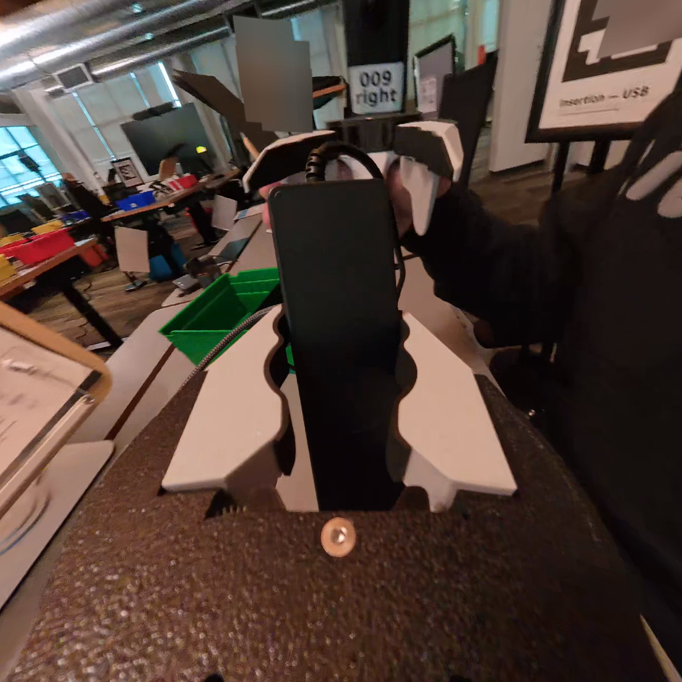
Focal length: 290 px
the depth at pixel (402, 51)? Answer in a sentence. I'd say 20 cm.
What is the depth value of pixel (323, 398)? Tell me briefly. 12 cm, roughly.
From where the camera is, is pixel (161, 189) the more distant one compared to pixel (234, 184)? No
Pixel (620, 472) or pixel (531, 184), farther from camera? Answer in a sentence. Pixel (531, 184) is the more distant one.
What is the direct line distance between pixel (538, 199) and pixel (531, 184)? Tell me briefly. Looks like 53 cm.
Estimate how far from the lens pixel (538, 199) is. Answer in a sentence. I'd estimate 274 cm.
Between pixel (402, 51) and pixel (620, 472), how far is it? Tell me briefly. About 39 cm.
